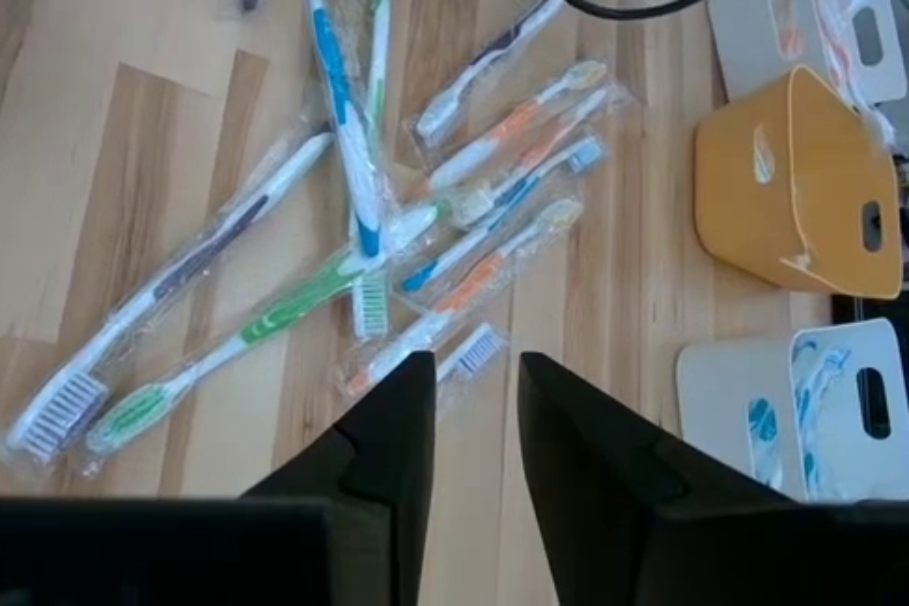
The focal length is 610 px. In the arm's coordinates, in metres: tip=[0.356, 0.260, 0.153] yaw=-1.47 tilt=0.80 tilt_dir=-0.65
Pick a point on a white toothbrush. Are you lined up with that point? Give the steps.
White toothbrush: at (348, 110)
Spot straight below the gripper: (212, 382)
Offset right in the picture ≈ 0.045 m
Offset up in the picture ≈ 0.121 m
Picture right, in the arm's axes = (cos(yaw), sin(yaw)) = (cos(-1.47), sin(-1.47)) = (0.101, -0.995)
Picture up, in the arm's axes = (-sin(yaw), cos(yaw)) = (0.995, 0.101)
Move = offset right · picture right + offset up · picture up = 0.045 · (0.101, -0.995) + 0.121 · (0.995, 0.101) = (0.125, -0.033) m
New position = tip + move = (0.356, 0.260) + (0.125, -0.033) = (0.481, 0.227) m
Length of the move = √(0.125² + (-0.033)²) = 0.129 m
Lined up (within 0.02 m)? 0.129 ≥ 0.02, so no
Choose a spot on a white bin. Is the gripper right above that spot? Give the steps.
White bin: at (738, 373)
Spot straight below the gripper: (212, 382)
Offset right in the picture ≈ 0.328 m
Offset up in the picture ≈ 0.009 m
Picture right, in the arm's axes = (cos(yaw), sin(yaw)) = (cos(-1.47), sin(-1.47)) = (0.101, -0.995)
Picture up, in the arm's axes = (-sin(yaw), cos(yaw)) = (0.995, 0.101)
Move = offset right · picture right + offset up · picture up = 0.328 · (0.101, -0.995) + 0.009 · (0.995, 0.101) = (0.042, -0.325) m
New position = tip + move = (0.356, 0.260) + (0.042, -0.325) = (0.398, -0.065) m
Length of the move = √(0.042² + (-0.325)²) = 0.328 m
Lined up (within 0.02 m)? 0.328 ≥ 0.02, so no
